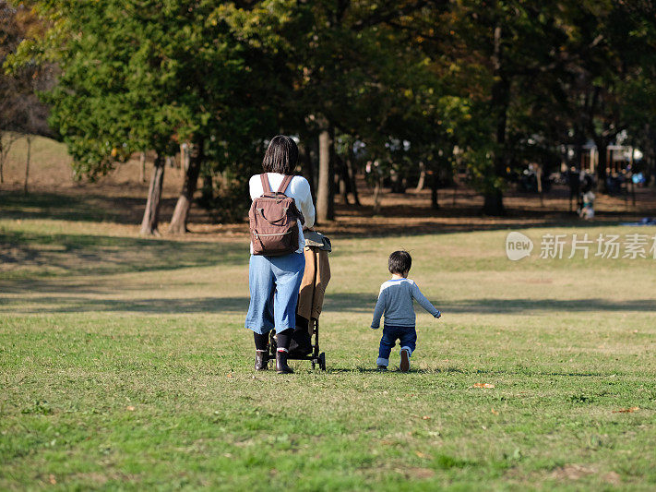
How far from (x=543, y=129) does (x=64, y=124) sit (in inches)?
1126

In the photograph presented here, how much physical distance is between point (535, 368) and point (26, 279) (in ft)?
54.7

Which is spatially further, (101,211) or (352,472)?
(101,211)

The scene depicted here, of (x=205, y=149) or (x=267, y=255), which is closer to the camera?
(x=267, y=255)

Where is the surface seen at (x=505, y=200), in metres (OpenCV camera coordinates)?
(10.67, -2.72, 52.72)

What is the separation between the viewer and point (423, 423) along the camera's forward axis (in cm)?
530

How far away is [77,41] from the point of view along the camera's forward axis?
29.4 m

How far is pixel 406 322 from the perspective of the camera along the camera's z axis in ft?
25.5

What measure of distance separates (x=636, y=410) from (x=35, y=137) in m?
52.1

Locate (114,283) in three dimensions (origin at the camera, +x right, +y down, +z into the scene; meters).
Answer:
(-5.15, 0.91, 21.32)

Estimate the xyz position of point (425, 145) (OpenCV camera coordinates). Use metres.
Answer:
(3.93, -4.04, 35.23)

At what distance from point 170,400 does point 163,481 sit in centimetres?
182

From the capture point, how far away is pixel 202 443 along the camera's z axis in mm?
4761

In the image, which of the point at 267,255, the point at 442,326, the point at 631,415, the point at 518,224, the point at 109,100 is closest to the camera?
the point at 631,415

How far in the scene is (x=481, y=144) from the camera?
34.7 metres

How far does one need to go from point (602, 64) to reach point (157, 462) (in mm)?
38170

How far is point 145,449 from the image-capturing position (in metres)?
4.64

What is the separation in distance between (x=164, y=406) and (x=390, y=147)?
3123 cm

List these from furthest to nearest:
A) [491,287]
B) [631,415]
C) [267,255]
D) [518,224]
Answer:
[518,224] → [491,287] → [267,255] → [631,415]

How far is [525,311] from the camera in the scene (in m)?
16.8

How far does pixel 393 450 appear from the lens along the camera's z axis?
462cm

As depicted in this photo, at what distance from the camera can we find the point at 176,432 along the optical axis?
16.3 ft

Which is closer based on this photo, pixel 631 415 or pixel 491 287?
pixel 631 415
